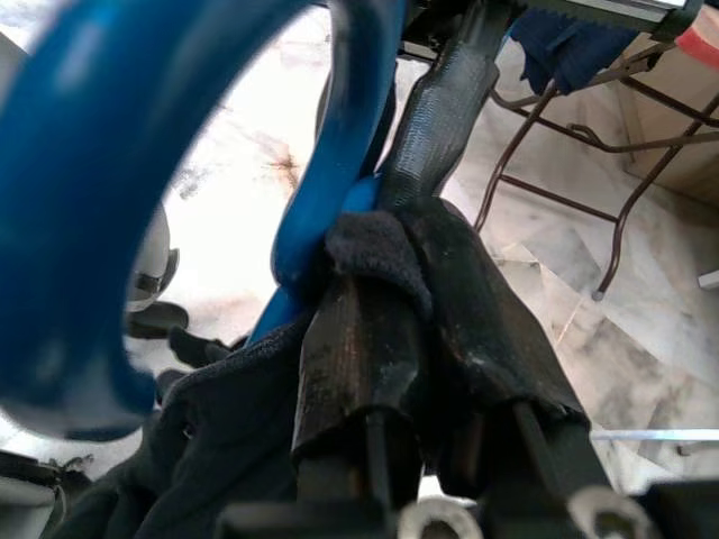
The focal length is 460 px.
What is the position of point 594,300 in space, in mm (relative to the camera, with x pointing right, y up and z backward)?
(628, -102, -1216)

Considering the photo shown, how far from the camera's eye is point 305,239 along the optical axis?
7.9 cm

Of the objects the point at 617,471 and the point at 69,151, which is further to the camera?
the point at 617,471

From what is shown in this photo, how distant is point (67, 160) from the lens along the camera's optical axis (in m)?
0.058

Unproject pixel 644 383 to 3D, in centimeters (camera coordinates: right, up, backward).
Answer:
(73.9, -31.4, -118.0)

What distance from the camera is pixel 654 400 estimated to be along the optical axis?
1173 mm

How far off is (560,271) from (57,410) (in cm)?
127.0

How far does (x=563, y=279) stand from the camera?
1200mm

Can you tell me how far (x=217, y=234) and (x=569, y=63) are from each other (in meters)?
0.669

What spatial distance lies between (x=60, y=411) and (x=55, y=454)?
793 mm

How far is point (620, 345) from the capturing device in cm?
119.5

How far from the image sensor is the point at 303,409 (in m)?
0.068

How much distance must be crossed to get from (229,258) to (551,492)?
0.880 metres

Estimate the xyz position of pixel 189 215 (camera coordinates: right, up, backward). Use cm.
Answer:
(-33.3, 9.3, -89.7)

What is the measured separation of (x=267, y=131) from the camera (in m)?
1.028

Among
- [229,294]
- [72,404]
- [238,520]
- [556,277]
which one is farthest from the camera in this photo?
[556,277]

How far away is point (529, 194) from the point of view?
126.1 cm

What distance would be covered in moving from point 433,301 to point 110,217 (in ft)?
0.152

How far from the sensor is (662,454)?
111.9cm

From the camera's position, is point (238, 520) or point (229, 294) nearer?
point (238, 520)

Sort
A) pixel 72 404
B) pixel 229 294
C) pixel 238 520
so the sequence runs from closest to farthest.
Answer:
1. pixel 238 520
2. pixel 72 404
3. pixel 229 294

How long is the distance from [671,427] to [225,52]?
1.440 meters

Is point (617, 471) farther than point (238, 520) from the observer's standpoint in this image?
Yes
